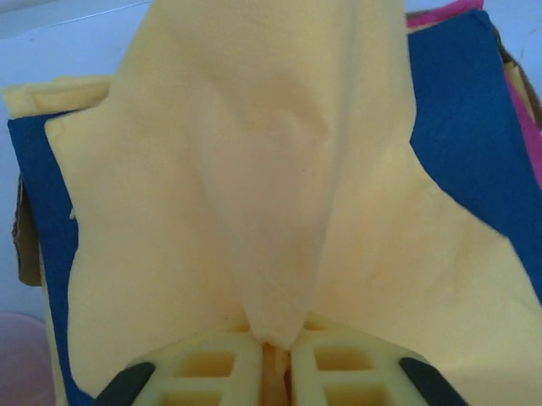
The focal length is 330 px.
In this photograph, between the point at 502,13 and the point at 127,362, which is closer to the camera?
the point at 127,362

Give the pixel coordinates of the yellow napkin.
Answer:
(254, 169)

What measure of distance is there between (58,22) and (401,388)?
276mm

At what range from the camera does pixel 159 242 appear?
11.0 cm

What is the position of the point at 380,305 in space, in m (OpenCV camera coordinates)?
(0.038, 0.036, 0.117)

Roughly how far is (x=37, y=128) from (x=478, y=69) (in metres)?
0.178

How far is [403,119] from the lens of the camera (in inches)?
5.22

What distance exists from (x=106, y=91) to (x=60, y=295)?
7.7cm

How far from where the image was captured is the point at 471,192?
0.132m

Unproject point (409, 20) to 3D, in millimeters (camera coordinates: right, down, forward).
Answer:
(60, -80, 144)

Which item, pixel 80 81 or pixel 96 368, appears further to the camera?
pixel 80 81

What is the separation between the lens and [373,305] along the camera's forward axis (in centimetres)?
11.6

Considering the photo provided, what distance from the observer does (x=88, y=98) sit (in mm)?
127

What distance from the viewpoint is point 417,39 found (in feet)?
0.466

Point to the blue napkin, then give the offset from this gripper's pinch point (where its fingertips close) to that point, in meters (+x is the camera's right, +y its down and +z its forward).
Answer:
(457, 127), offset (0.075, -0.066, 0.043)

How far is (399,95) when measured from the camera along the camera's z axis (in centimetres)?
12.9

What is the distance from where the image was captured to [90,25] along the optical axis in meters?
0.212

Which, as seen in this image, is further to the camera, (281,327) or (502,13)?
(502,13)

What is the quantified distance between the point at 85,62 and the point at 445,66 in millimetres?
202
